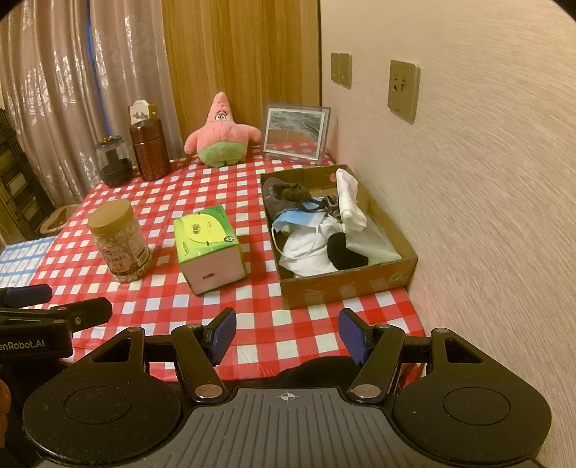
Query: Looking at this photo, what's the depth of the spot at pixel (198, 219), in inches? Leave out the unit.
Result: 17.6
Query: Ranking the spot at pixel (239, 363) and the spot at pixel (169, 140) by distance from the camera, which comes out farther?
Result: spot at pixel (169, 140)
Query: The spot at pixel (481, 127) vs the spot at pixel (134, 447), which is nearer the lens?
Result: spot at pixel (134, 447)
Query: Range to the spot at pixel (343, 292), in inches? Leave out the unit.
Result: 15.5
